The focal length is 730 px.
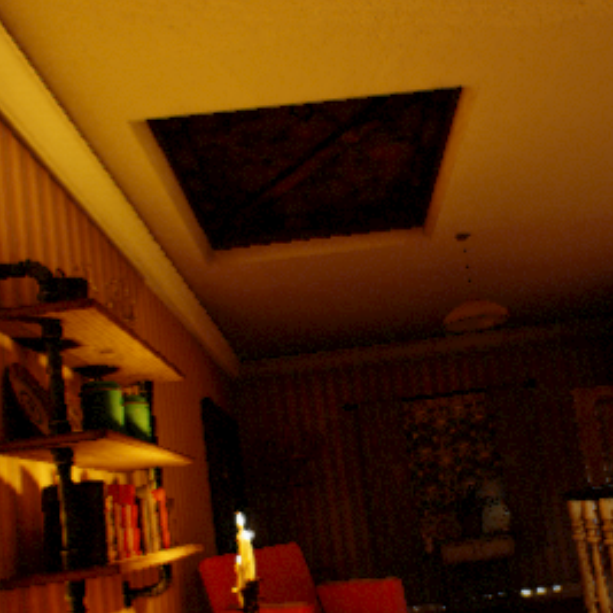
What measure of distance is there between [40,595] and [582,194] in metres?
4.03

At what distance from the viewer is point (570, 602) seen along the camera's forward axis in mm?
7402

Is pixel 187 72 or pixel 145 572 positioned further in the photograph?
pixel 145 572

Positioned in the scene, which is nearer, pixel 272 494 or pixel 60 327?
pixel 60 327

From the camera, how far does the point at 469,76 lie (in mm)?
3462

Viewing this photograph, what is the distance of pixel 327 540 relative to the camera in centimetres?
808

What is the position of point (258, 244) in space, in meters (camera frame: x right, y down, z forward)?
(-0.32, -0.39, 5.46)

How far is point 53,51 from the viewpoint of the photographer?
3.06 metres

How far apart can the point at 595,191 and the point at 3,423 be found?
3.93m

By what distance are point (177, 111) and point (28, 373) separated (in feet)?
4.58

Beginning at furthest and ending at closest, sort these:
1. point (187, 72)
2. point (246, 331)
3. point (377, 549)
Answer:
point (377, 549) > point (246, 331) > point (187, 72)

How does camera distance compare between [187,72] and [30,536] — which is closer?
[30,536]

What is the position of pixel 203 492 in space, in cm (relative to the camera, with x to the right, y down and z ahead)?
(-79, 149, 570)

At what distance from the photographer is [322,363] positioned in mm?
8591

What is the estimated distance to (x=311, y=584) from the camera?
4.91 meters

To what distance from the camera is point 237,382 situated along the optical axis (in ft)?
28.2

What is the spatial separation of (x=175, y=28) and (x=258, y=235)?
251 cm

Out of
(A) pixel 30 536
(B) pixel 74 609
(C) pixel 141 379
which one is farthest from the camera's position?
(C) pixel 141 379

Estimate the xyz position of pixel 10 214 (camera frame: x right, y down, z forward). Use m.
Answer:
(-1.08, -0.31, 2.94)

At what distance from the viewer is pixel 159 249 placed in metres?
4.95

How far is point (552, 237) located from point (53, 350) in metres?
4.21

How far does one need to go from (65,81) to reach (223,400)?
15.5 ft

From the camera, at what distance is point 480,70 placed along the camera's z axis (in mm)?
3419
